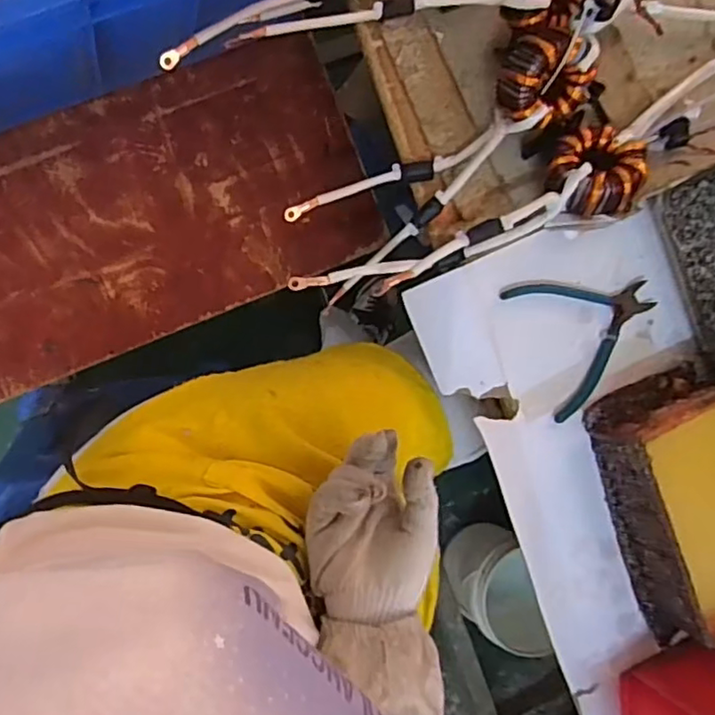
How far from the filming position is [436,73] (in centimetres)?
59.6

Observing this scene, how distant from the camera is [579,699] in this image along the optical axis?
24.46 inches

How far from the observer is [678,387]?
2.064 ft

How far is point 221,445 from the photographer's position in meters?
0.491

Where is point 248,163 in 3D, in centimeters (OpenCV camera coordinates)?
(-11.5, -20.2, 63.5)

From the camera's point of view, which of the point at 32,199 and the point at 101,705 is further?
the point at 32,199

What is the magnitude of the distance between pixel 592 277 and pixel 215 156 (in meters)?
0.380

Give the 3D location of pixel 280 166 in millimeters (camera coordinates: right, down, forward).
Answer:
(-83, -199, 644)

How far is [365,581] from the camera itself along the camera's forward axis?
0.438 m

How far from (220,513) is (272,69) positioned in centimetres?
45.2

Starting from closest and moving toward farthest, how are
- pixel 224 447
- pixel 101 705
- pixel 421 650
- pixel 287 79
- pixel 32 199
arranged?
pixel 101 705 → pixel 421 650 → pixel 224 447 → pixel 32 199 → pixel 287 79

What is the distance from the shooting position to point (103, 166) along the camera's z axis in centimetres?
58.8

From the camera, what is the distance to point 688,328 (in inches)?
24.84

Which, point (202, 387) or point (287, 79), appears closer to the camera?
point (202, 387)

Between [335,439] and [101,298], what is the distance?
273mm

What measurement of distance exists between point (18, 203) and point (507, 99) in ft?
1.522

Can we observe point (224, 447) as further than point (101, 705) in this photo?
Yes

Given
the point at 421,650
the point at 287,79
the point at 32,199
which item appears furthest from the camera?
the point at 287,79

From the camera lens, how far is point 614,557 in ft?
2.045

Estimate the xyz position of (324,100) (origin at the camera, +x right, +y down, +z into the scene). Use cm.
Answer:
(-3.8, -27.2, 65.8)

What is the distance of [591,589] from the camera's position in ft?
2.036

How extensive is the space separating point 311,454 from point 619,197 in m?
0.347

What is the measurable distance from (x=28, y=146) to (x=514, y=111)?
0.456m
